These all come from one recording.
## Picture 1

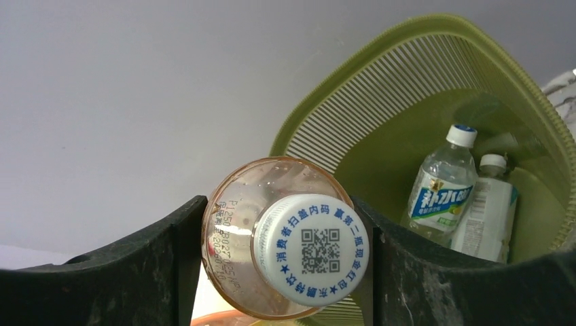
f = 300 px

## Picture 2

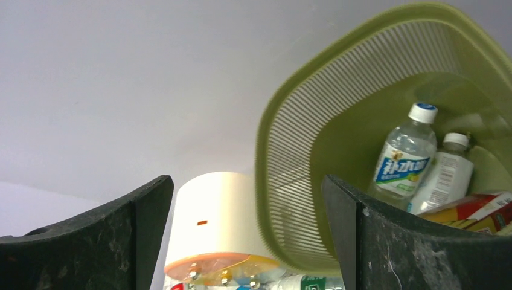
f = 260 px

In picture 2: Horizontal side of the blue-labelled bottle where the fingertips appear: left
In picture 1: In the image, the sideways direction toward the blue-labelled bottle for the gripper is right.
